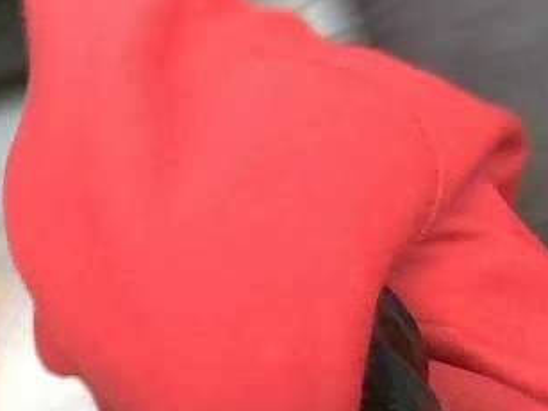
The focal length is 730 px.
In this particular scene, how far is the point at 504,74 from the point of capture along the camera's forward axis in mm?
261

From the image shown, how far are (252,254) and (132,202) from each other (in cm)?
1.5

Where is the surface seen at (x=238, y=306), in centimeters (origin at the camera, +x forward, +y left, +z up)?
(6.0, 0.3, -0.8)

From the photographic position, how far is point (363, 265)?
0.211ft

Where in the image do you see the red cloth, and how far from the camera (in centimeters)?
(232, 304), 6.1 centimeters

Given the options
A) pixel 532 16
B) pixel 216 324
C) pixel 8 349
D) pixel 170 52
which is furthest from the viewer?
pixel 8 349

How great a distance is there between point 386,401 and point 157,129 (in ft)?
0.13

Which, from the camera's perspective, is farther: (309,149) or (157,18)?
(157,18)

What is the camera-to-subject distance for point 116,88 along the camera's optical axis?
0.09 metres

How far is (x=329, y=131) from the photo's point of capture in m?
0.08

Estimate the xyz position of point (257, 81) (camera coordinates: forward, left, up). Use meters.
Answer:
(0.088, 0.002, 0.015)

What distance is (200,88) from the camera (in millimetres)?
91

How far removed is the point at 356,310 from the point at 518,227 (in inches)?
2.71

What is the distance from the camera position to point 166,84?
9.4 centimetres

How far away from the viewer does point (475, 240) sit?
113mm

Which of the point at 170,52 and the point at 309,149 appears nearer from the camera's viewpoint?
the point at 309,149

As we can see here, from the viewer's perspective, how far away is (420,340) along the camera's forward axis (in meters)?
0.09
